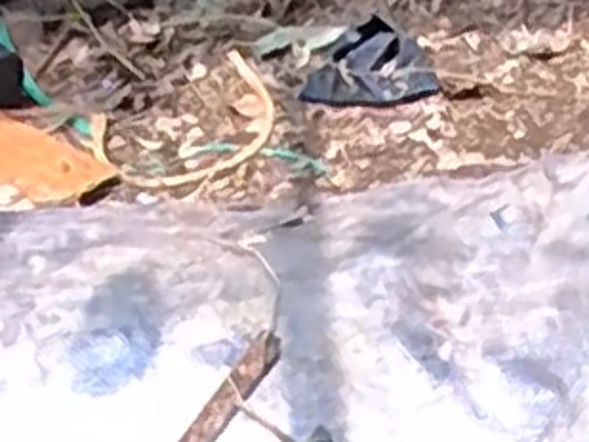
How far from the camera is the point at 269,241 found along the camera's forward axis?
0.79m

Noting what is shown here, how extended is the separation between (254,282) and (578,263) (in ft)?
0.71

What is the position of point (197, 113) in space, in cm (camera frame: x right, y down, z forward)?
(-11.1, -12.4, 131.6)

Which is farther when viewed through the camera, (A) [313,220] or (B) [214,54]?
(B) [214,54]

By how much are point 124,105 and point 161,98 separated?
4.2cm

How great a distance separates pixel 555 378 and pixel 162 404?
0.23 meters

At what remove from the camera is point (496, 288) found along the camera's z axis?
73.5 centimetres

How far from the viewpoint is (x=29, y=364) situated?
2.213ft

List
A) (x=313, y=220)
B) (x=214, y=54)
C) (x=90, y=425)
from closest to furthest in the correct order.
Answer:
(x=90, y=425)
(x=313, y=220)
(x=214, y=54)

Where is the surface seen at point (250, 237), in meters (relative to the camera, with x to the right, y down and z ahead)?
(-0.030, 0.011, 0.794)

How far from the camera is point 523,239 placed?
2.550 feet

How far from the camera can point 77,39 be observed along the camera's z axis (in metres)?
1.44

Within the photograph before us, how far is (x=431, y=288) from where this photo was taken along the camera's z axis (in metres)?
0.73

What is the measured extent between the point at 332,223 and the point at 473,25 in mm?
652

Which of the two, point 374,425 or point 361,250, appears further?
point 361,250

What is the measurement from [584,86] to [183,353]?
2.419ft

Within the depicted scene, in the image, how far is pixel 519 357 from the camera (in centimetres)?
68.4

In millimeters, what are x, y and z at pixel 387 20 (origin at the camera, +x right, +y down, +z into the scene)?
(114, -246, 1380)

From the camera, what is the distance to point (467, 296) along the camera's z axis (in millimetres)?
727

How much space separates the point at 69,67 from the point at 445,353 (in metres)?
0.89

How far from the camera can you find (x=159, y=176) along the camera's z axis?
1.23 m

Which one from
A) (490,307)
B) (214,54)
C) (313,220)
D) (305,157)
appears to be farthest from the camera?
(214,54)

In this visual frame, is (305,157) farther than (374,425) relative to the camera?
Yes
